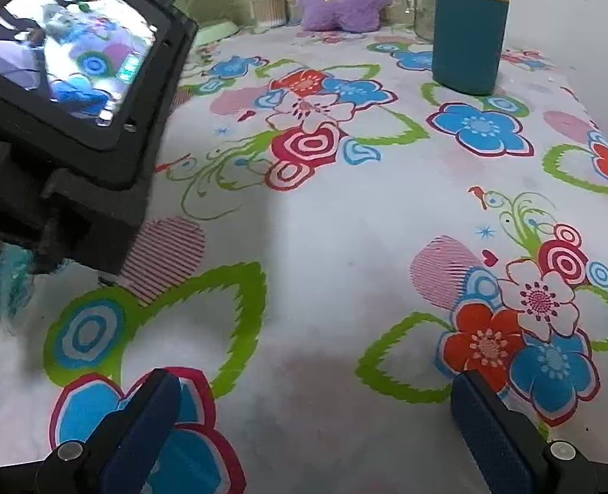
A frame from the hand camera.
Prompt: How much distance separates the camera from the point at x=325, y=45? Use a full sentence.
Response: Looking through the camera, the point at x=325, y=45 is about 0.425 m away.

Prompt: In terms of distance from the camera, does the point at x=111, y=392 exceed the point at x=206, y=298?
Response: nope

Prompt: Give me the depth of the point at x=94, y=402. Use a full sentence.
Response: The depth at the point at x=94, y=402 is 0.119 m.

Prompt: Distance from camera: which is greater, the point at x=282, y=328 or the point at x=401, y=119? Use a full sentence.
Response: Given the point at x=282, y=328 and the point at x=401, y=119, the farther one from the lens is the point at x=401, y=119.

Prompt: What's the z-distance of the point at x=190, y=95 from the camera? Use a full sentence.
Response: As far as I can tell, the point at x=190, y=95 is 0.336 m from the camera.

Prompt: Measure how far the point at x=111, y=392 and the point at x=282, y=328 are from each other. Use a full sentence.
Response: The distance of the point at x=111, y=392 from the point at x=282, y=328 is about 0.074 m.

